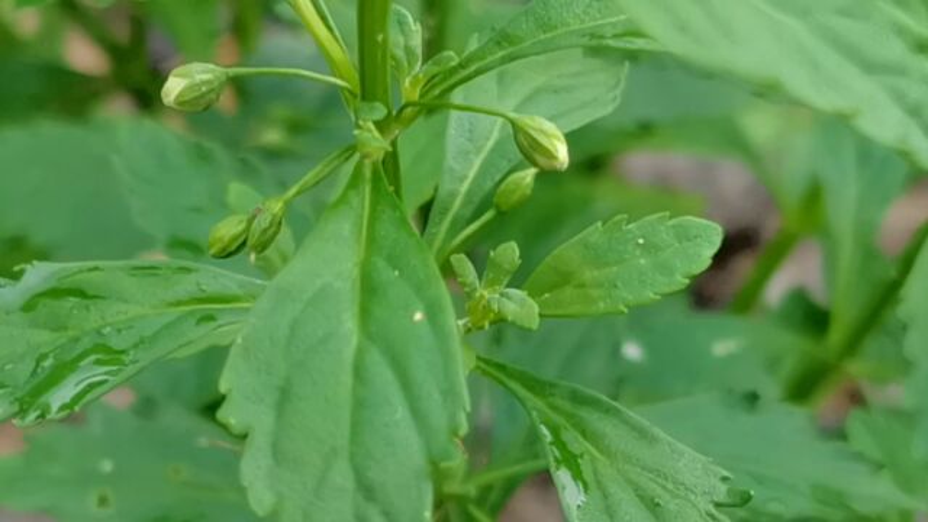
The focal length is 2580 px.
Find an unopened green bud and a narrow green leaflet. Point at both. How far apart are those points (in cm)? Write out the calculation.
Unopened green bud: at (195, 87), depth: about 12.9 cm
Narrow green leaflet: at (493, 135), depth: about 14.9 cm
Offset in the image plane: about 1.5 cm
Depth offset = 14.9 - 12.9 = 2.0 cm
Distance = sqrt(offset in the image plane^2 + depth offset^2) = sqrt(1.5^2 + 2.0^2) = 2.5 cm
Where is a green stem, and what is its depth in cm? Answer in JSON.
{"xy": [289, 74], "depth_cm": 13.0}
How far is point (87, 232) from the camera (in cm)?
19.6
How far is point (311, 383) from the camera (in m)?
0.122
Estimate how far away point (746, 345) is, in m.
0.194
